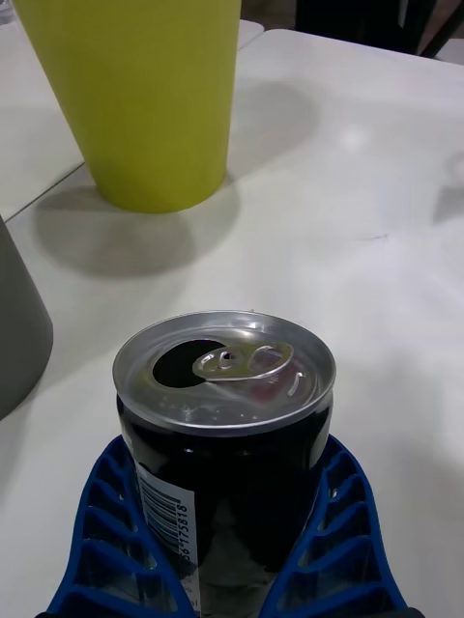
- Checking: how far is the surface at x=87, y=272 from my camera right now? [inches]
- 14.5 in from the camera.
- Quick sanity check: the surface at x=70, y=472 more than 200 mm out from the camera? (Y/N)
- Y.
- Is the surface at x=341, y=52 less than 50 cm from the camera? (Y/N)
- N.
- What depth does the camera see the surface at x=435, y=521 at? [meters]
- Its depth is about 0.242 m.
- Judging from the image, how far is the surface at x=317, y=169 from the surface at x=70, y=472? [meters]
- It comes to 0.412 m.
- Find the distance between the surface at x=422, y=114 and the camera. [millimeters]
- The depth is 540 mm.
